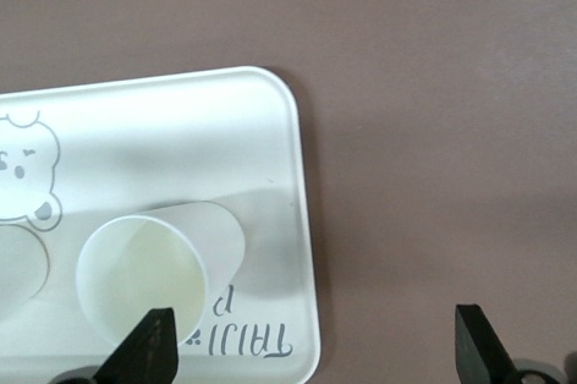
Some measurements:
<question>On a round trip from its current spot to the cup and back, does the gripper's outbound leg head left in the camera view?</question>
<answer>yes</answer>
<question>Which thirds line would the cup have to cross the centre of the frame to reach: left or right?</question>
<answer>right</answer>
